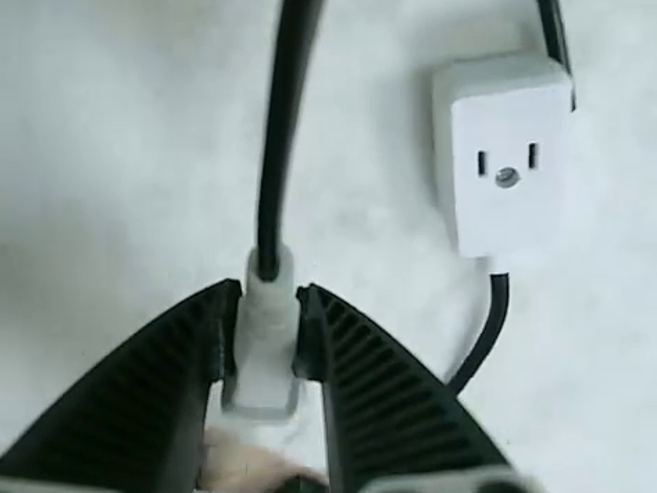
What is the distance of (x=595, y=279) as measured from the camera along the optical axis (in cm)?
19.5

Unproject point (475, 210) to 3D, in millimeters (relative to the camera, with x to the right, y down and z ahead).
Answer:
(38, -9, 164)

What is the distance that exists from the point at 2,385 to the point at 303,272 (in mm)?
115

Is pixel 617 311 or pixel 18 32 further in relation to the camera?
pixel 617 311

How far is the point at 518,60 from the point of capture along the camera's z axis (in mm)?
157

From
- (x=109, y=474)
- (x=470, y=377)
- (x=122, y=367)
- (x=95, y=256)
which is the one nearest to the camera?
(x=109, y=474)

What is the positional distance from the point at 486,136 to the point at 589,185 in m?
0.044

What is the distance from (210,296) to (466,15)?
0.303 feet

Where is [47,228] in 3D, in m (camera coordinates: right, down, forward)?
(-0.084, -0.005, 0.185)

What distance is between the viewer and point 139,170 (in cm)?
17.6

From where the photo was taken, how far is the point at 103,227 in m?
0.186

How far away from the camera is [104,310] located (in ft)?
0.660

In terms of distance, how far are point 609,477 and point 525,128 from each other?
0.153 m

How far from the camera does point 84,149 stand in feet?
0.566

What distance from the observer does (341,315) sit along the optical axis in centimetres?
12.5

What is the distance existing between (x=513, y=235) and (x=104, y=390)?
0.113m

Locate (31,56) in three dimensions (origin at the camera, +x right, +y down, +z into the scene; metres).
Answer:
(-0.077, -0.049, 0.158)

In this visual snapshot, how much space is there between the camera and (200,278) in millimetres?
196

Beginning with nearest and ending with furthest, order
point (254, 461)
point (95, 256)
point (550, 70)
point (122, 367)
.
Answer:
point (122, 367) → point (550, 70) → point (95, 256) → point (254, 461)

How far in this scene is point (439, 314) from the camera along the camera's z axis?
8.01 inches

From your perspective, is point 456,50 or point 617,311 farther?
point 617,311

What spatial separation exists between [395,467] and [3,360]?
0.172m

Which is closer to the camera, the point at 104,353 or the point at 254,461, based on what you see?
the point at 104,353
